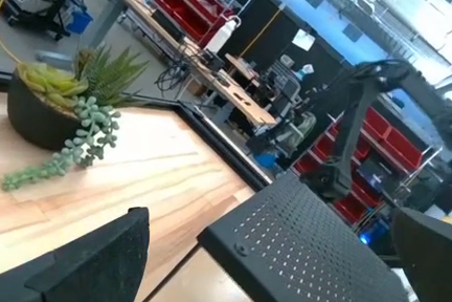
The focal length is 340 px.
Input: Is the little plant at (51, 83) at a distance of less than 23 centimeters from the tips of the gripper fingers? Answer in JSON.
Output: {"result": false}
